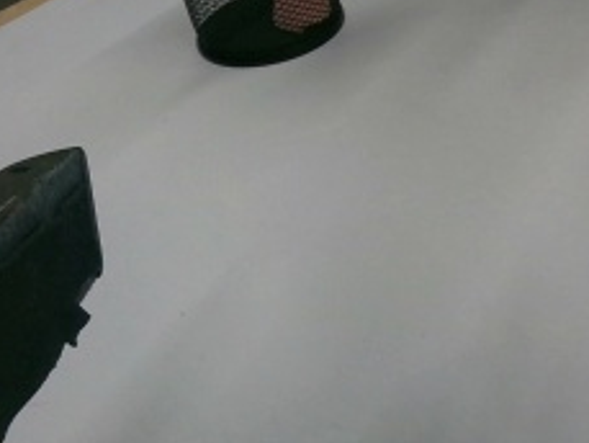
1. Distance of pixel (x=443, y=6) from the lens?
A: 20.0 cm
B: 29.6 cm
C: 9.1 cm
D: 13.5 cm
B: 29.6 cm
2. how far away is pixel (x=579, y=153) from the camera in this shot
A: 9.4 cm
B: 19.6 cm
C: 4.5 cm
B: 19.6 cm
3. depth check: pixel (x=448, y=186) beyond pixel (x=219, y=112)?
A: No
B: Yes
A: No
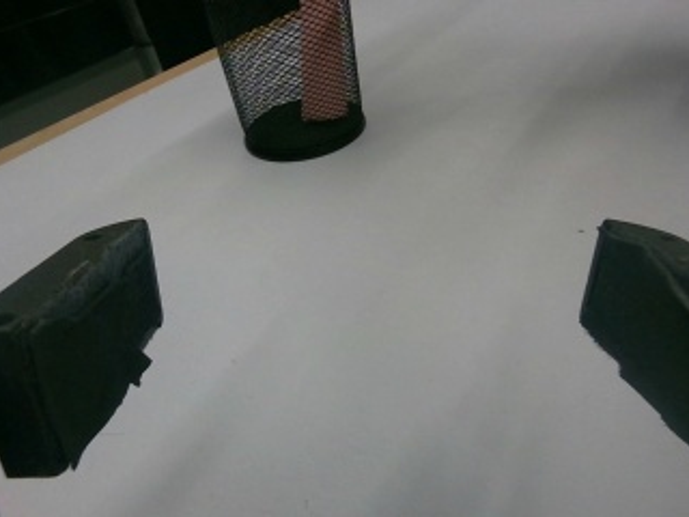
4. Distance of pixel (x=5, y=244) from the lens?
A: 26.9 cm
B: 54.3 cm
A: 26.9 cm
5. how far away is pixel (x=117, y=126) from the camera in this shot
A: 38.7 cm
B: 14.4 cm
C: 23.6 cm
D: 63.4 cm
A: 38.7 cm
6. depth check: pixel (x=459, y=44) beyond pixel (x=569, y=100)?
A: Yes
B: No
A: Yes
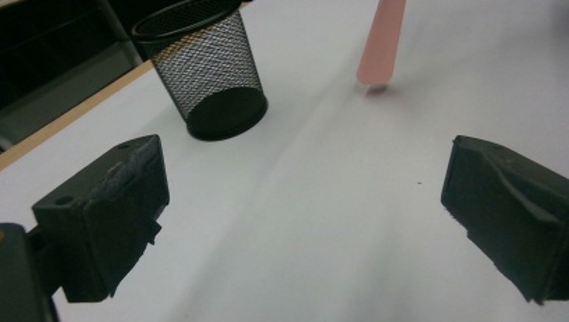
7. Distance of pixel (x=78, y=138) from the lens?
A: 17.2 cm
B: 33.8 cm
B: 33.8 cm
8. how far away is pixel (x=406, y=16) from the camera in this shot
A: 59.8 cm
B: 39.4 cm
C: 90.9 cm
B: 39.4 cm
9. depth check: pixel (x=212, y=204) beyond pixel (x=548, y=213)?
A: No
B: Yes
B: Yes
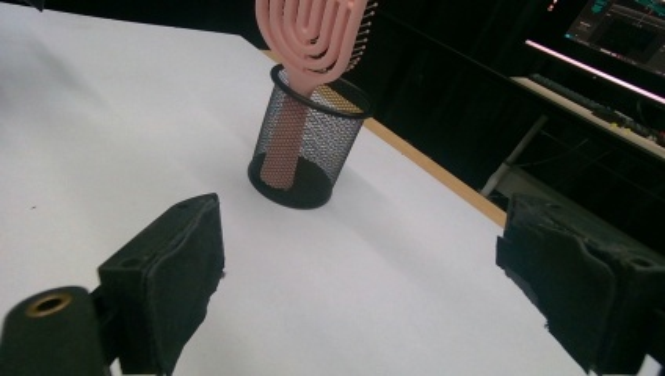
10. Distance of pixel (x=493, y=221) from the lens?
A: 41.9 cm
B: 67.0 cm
A: 41.9 cm
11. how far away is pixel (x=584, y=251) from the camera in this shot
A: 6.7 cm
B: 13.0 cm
A: 6.7 cm
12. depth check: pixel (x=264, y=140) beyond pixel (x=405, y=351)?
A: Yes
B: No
A: Yes
